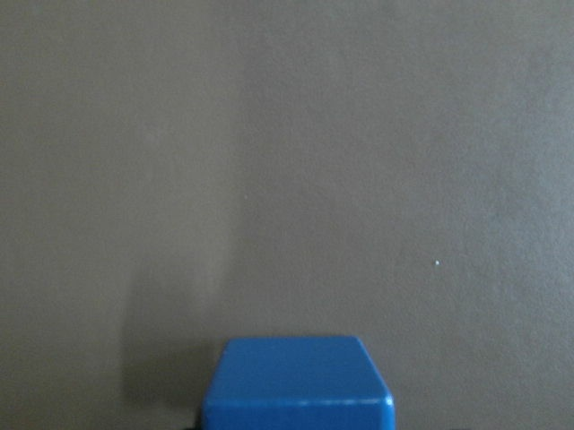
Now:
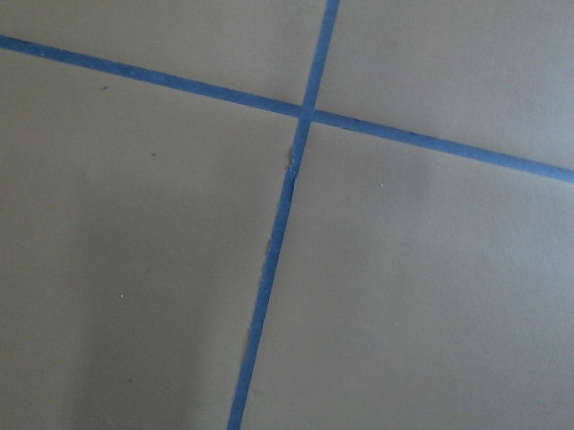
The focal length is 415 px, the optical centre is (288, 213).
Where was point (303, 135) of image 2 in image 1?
out of view
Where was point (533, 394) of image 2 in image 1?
out of view
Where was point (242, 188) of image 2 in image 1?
out of view
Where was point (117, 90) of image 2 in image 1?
out of view
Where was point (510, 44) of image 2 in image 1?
out of view
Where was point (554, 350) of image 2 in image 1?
out of view
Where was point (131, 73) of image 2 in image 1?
out of view
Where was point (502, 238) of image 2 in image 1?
out of view
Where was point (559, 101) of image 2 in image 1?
out of view
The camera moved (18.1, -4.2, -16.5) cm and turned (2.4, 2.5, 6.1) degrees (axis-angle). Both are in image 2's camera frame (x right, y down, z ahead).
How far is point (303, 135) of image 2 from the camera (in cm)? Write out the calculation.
Same point in image 1: out of view, so can't triangulate
Depth by eye ≈ 33.3 cm
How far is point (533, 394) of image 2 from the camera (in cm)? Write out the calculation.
Same point in image 1: out of view, so can't triangulate
Depth by eye ≈ 34.2 cm
